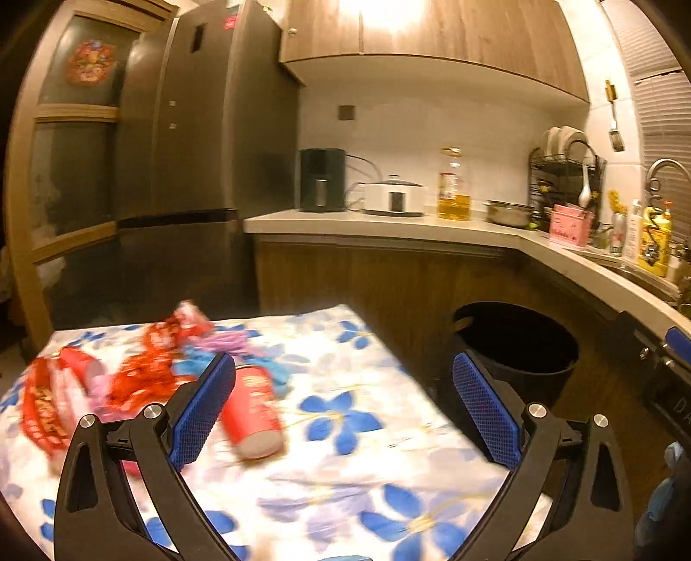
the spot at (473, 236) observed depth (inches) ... 31.5
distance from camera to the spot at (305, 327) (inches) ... 20.7
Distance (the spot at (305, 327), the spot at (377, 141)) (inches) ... 44.7
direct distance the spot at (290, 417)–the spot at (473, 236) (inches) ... 30.7
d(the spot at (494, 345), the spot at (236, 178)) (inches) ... 35.7
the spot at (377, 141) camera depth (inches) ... 49.6
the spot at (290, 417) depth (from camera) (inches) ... 10.9
